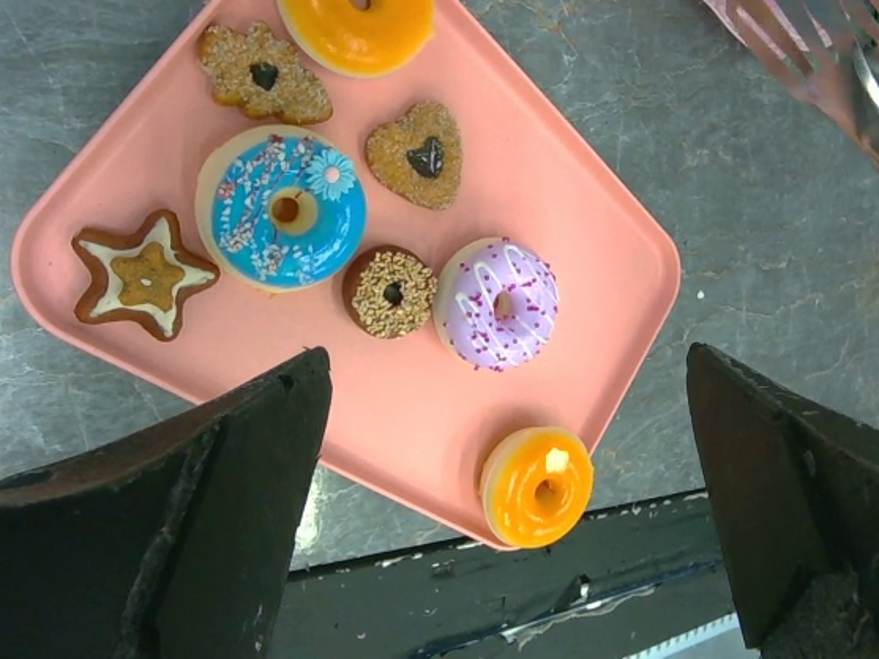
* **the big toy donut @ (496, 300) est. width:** 6.7 centimeters
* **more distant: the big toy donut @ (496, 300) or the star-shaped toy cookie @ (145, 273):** the big toy donut
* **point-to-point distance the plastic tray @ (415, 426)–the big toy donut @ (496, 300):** 8.0 centimeters
